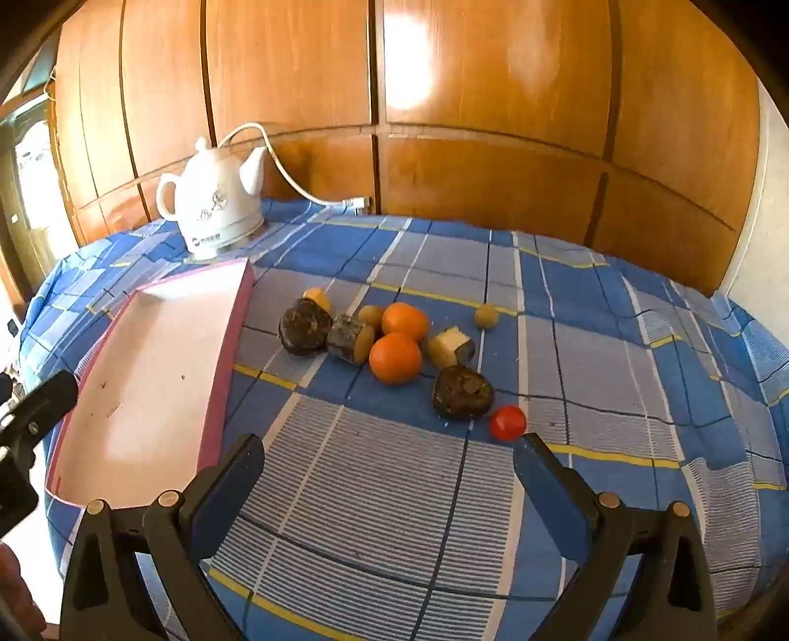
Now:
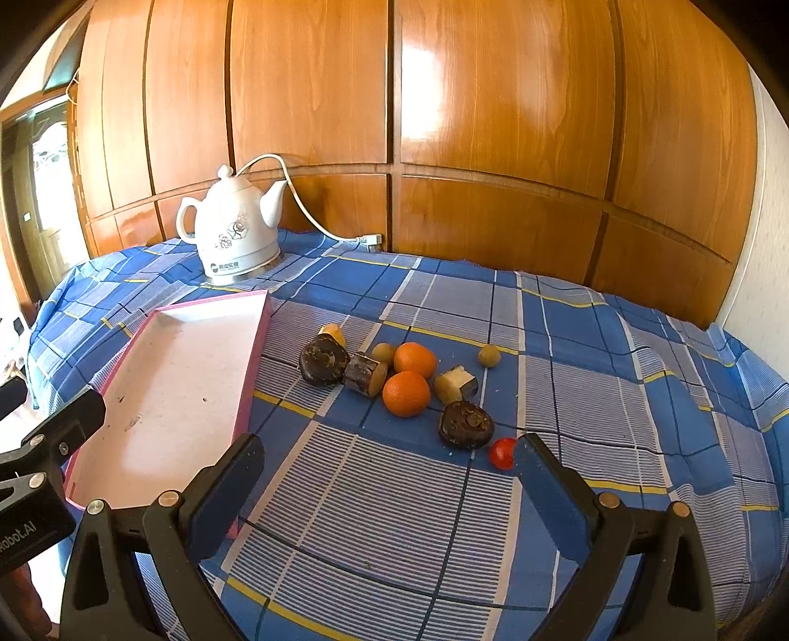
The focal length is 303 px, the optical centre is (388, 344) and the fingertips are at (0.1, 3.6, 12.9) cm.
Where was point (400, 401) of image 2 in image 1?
[388, 367]
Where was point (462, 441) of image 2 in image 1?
[458, 410]
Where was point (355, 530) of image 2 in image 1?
[342, 514]
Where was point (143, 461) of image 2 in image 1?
[124, 446]
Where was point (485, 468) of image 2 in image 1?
[486, 439]
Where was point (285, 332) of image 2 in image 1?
[267, 300]
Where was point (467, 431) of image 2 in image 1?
[464, 399]
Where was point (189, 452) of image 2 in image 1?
[167, 432]
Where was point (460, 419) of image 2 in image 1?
[456, 386]
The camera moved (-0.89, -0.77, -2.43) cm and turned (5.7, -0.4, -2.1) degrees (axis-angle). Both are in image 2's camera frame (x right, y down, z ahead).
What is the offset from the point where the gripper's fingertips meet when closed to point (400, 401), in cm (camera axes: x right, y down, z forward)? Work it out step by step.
Same point in image 1: (388, 367)
Lens distortion: small
With the camera's turn undone = (388, 367) rotated by (-5.7, 0.4, 2.1) degrees = (389, 398)
Shift in x = 389 - 400 = -11 px
Pixels from centre = 389 - 388 = 1 px
Depth = (focal length * move right - pixels from centre * move ahead) / shift = (303 * (-0.89) - 1 * (-2.43)) / (-11) = (-269.67 - (-2.43)) / (-11) = -267.24 / (-11) = 24.3 cm
Right of the camera = (x - centre x) * depth / focal length = (400 - 388) * 24.3 / 303 = 1.0 cm
Down from the camera = (y - centre y) * depth / focal length = (401 - 344) * 24.3 / 303 = 4.6 cm
From the fingertips = (right, down, depth) - fingertips = (1.0, 4.6, 24.3) - (0.1, 3.6, 12.9) = (0.9, 1.0, 11.4) cm
Is that point where the fingertips would close? no
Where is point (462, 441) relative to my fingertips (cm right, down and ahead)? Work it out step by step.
Same point in image 1: (458, 410)
Lens distortion: small
With the camera's turn undone = (458, 410) rotated by (-5.7, 0.4, 2.1) degrees = (459, 445)
Shift in y = 445 - 441 = 4 px, too small to triangulate
Estimated depth: about 22.1 cm
Right of the camera: about 5.7 cm
Down from the camera: about 7.4 cm
From the fingertips = (right, down, depth) - fingertips = (5.7, 7.4, 22.1) - (0.1, 3.6, 12.9) = (5.6, 3.8, 9.2) cm
Is that point where the fingertips would close? no
